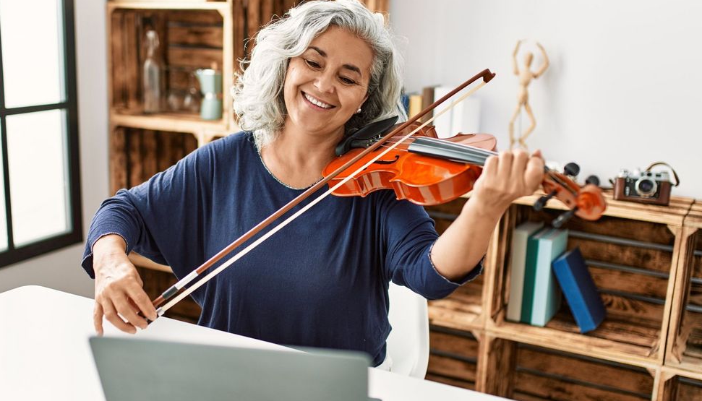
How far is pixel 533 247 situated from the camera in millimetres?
2409

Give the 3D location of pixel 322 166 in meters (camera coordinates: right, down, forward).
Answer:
(-0.07, -0.08, 1.69)

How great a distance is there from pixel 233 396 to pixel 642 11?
1939 mm

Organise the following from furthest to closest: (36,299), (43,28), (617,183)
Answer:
(43,28), (617,183), (36,299)

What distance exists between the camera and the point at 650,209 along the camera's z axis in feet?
7.22

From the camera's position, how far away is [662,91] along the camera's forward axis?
2338 millimetres

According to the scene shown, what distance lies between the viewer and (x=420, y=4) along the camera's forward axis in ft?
8.60

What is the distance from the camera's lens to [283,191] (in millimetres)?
1663

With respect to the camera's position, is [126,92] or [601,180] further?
[126,92]

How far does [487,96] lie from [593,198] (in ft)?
5.04

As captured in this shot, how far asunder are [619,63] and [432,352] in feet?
4.05

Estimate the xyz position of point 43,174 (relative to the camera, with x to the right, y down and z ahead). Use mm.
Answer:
(-1156, -98, 2785)

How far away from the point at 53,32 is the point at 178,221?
1.43 meters

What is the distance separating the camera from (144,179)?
311cm

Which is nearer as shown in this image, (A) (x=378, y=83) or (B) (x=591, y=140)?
(A) (x=378, y=83)

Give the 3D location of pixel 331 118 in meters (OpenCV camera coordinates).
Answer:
(-0.04, -0.18, 1.61)

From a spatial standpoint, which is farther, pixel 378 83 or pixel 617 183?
pixel 617 183

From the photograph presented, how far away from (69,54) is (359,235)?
1.68 m

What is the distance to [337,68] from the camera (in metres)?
1.59

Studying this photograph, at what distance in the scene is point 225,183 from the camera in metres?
1.70

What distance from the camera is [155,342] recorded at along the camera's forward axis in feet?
2.93

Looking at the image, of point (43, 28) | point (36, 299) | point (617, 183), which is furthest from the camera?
point (43, 28)

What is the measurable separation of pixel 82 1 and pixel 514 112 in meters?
1.63
